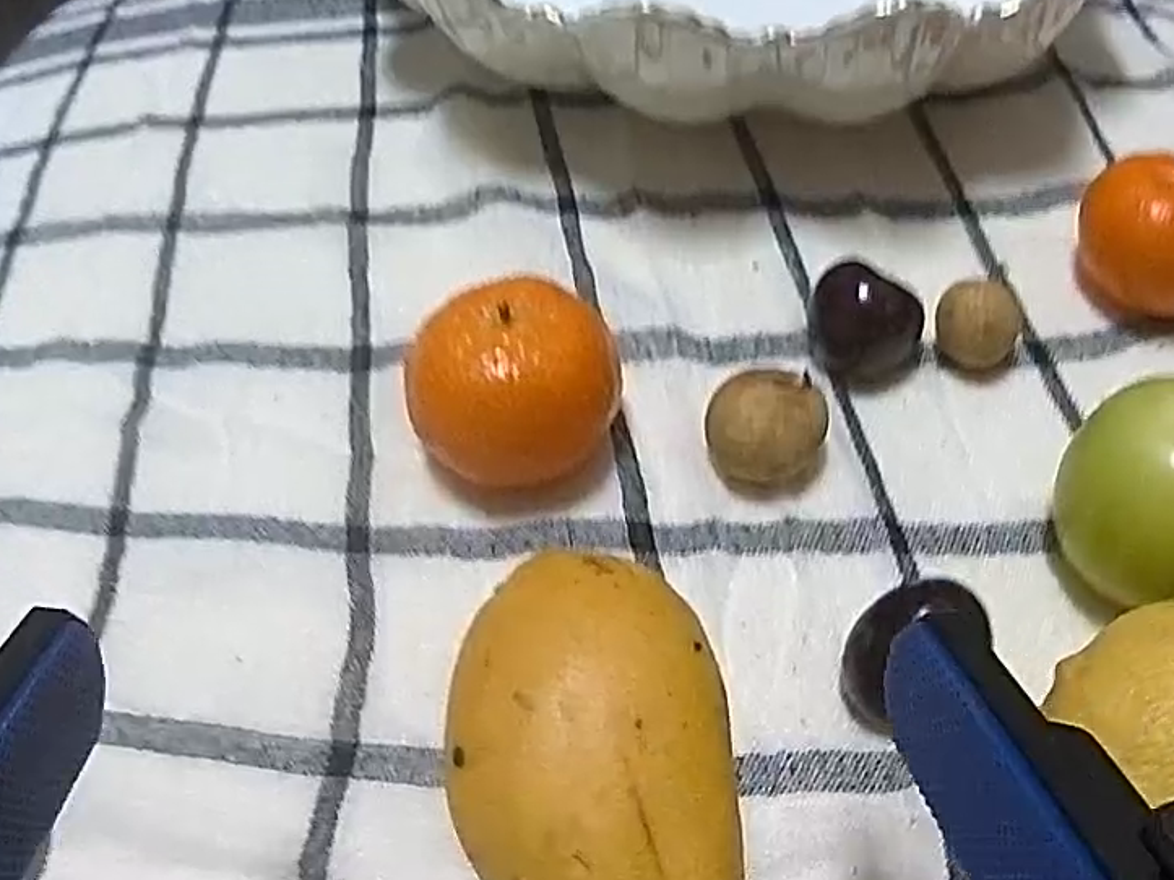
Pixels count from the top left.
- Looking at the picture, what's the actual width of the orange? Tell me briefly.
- Something like 46 mm.
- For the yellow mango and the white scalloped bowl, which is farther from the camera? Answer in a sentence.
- The white scalloped bowl is further away.
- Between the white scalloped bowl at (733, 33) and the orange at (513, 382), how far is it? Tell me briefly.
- Close to 103 mm.
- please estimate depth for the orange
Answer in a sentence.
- It's 204 mm away.
